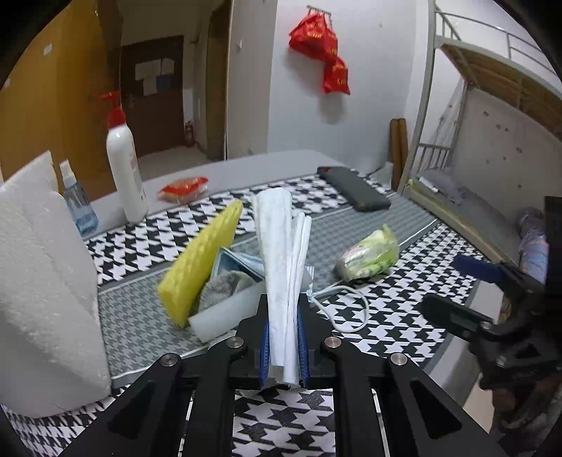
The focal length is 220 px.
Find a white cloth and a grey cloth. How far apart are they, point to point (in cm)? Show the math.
White cloth: at (281, 237), depth ≈ 13.0 cm
Grey cloth: at (223, 286), depth ≈ 16.4 cm
Difference in the image plane ≈ 5.9 cm
Depth difference = 16.4 − 13.0 = 3.4 cm
Distance = √(difference in the image plane² + depth difference²) = √(5.9² + 3.4²) = 6.8 cm
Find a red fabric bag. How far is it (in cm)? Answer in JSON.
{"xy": [336, 72], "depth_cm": 104.8}
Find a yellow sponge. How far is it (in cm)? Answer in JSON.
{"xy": [184, 280], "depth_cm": 13.7}
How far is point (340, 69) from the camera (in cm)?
104.0
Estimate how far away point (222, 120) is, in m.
2.324
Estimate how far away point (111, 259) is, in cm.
21.6
